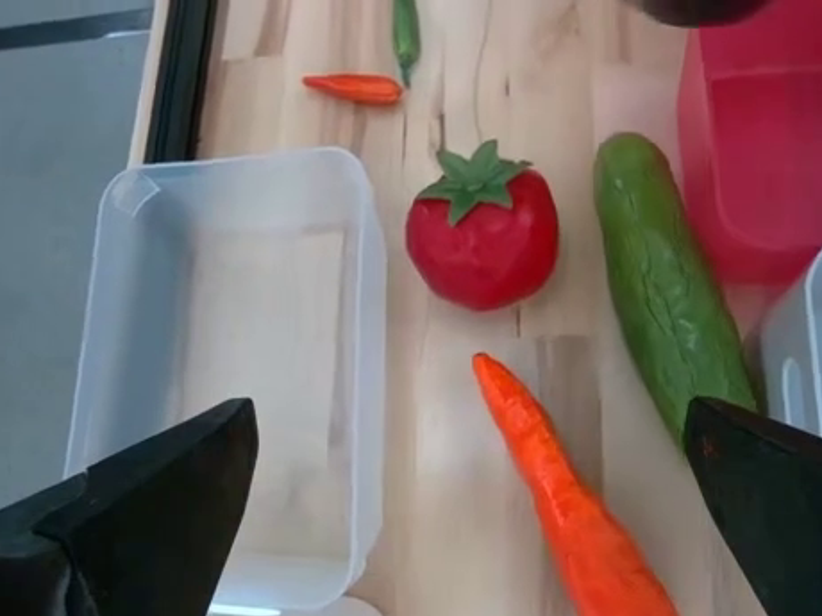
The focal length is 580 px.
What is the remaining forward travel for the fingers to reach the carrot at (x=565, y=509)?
101 mm
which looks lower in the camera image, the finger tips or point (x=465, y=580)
point (x=465, y=580)
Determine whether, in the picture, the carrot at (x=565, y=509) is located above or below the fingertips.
below
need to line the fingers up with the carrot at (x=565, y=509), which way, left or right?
right
